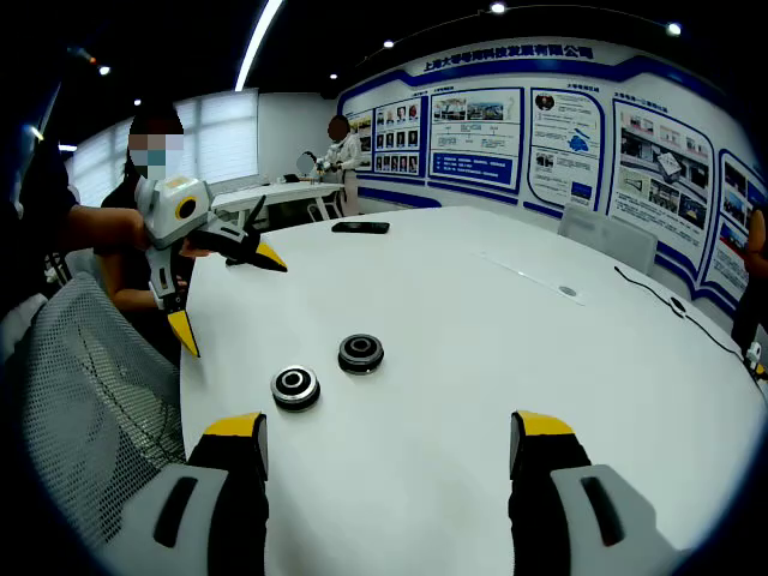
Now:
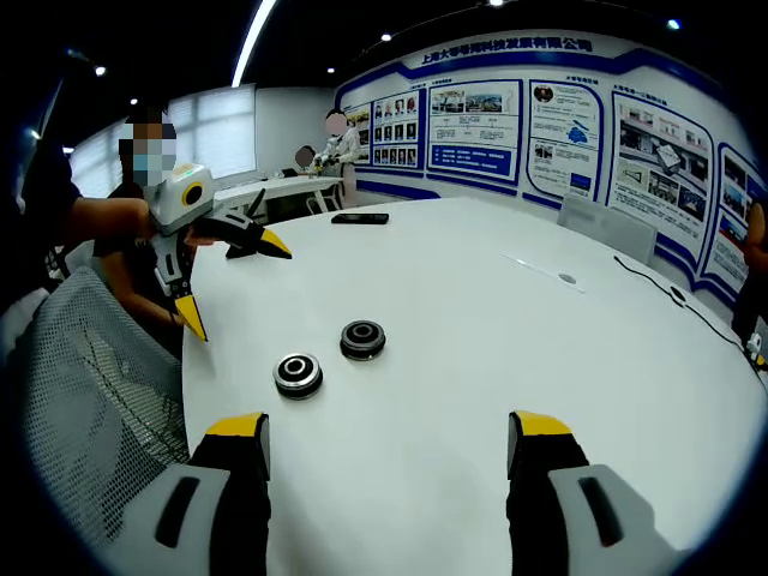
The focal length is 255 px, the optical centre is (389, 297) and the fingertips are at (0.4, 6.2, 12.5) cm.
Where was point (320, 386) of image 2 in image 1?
[317, 399]
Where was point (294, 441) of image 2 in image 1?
[292, 451]
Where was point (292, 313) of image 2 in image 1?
[289, 325]
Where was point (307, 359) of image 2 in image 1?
[305, 372]
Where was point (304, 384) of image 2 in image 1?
[301, 397]
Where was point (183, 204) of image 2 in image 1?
[176, 218]
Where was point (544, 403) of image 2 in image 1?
[544, 407]
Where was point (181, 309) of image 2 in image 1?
[174, 324]
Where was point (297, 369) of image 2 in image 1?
[294, 382]
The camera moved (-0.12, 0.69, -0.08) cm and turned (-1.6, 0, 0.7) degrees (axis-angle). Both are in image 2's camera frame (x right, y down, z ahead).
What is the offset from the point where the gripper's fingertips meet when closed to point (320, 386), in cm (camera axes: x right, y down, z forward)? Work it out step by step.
Match in image 1: (317, 399)
Lens distortion: small
With the camera's turn undone = (317, 399) rotated by (1.6, 0, -0.7) degrees = (319, 392)
Disparity in y = 392 - 386 = 6 px, too small to triangulate
Estimated depth: about 20.8 cm
Right of the camera: about -6.0 cm
Down from the camera: about 7.7 cm
Offset = (right, down, depth) - fingertips = (-6.0, 7.7, 20.8) - (0.4, 6.2, 12.5) = (-6.4, 1.5, 8.3) cm
Would closing now pinch that exact spot? no
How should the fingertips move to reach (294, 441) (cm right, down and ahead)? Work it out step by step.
Match in image 1: (292, 451)
Lens distortion: too large to triangulate
Estimated depth: about 15.9 cm
Right of the camera: about -7.0 cm
Down from the camera: about 10.7 cm
Offset = (right, down, depth) - fingertips = (-7.0, 10.7, 15.9) - (0.4, 6.2, 12.5) = (-7.4, 4.5, 3.4) cm
Would closing now pinch that exact spot? no
